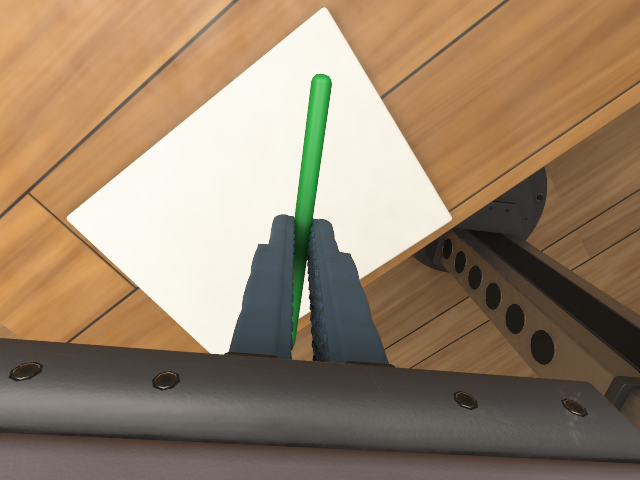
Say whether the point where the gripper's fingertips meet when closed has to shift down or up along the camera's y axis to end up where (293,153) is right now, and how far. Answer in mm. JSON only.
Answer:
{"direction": "up", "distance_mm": 82}

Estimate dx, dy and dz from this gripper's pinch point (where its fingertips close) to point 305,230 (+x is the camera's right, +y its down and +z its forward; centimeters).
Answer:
(0.3, -0.3, -1.0)

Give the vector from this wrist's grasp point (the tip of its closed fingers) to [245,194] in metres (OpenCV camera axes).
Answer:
(-0.064, -0.044, 0.157)

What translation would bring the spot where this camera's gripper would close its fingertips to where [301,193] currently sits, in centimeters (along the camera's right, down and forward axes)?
(0.1, -2.2, -1.8)

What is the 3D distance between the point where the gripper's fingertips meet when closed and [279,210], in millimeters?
170

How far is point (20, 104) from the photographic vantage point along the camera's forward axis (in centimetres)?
32.9

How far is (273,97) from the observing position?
33.2 cm

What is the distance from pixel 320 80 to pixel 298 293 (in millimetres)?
114

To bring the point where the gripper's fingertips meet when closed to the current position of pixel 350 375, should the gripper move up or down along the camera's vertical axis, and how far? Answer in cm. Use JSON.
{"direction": "down", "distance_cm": 3.0}

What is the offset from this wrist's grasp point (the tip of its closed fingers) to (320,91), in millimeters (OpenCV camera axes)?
(11, -68, -36)

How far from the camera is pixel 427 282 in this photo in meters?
1.284

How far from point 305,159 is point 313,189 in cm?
1.6

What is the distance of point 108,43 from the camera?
0.316 m

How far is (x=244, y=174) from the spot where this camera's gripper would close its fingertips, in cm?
17.3

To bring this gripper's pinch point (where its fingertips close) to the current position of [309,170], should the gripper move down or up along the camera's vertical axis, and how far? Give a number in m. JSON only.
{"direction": "up", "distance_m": 0.033}

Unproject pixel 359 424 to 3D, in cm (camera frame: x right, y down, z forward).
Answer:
(0.7, 3.3, 6.4)

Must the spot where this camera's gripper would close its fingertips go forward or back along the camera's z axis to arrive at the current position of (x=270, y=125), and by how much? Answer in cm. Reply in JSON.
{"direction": "forward", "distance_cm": 13.3}

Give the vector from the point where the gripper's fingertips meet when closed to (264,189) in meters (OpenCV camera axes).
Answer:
(-0.044, -0.048, 0.156)

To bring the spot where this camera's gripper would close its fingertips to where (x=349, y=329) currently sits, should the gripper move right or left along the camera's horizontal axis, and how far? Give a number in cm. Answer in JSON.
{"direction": "right", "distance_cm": 2.0}
